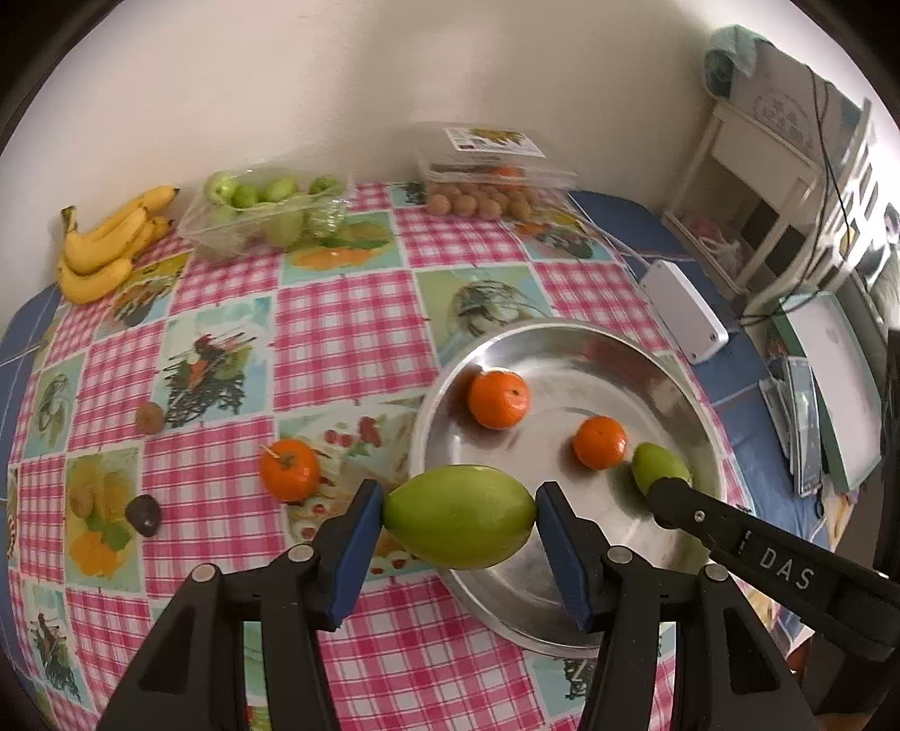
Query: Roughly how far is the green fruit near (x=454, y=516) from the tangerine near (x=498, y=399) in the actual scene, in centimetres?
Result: Best guess: 11.2 cm.
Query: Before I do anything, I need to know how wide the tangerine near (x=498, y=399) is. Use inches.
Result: Probably around 1.5 in.
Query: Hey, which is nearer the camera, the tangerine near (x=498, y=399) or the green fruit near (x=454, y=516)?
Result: The green fruit is in front.
